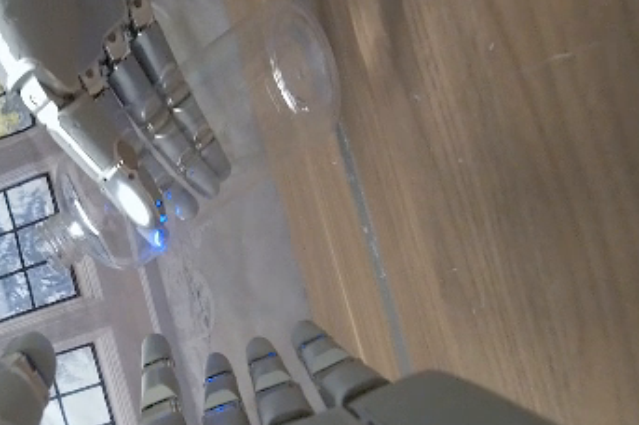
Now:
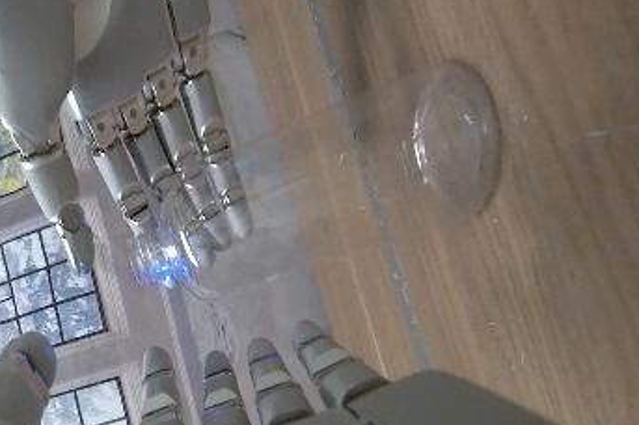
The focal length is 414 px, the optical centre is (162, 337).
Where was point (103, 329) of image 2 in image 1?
[75, 293]
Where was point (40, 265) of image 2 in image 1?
[6, 228]
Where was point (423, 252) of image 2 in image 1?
[391, 202]
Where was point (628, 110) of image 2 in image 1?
[593, 25]
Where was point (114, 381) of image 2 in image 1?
[88, 347]
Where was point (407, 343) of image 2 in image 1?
[375, 299]
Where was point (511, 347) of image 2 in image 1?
[472, 293]
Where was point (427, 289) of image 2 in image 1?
[395, 241]
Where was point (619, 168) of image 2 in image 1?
[581, 91]
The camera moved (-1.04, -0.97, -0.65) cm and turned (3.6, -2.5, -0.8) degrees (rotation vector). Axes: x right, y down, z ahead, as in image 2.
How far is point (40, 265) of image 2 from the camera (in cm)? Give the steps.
Same point in image 1: (6, 228)
Lens distortion: small, but non-square pixels can throw off triangulation
Depth ≈ 61.5 cm
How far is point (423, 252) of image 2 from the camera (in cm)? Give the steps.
Same point in image 1: (391, 202)
Lens distortion: small, but non-square pixels can throw off triangulation
Depth ≈ 25.7 cm
